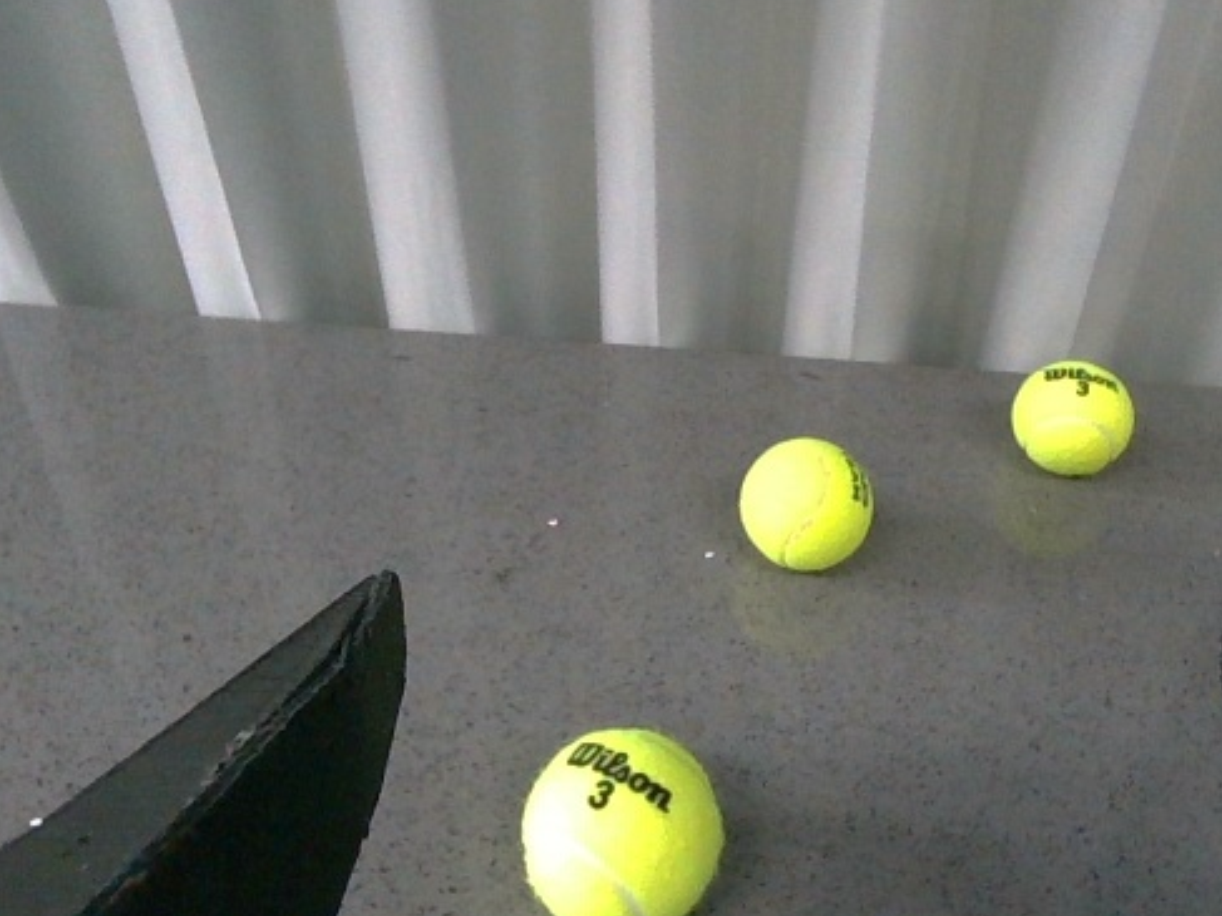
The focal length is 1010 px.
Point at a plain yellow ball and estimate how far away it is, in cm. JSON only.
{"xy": [1075, 405], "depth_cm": 57.9}
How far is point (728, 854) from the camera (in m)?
0.378
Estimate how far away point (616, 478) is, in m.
0.585
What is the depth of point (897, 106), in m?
0.620
